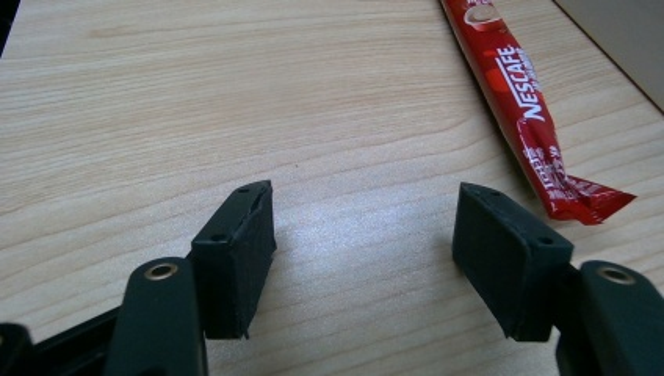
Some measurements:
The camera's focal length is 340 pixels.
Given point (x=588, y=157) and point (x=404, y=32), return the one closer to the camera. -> point (x=588, y=157)
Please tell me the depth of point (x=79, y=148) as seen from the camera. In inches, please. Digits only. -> 5
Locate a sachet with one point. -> (x=520, y=101)
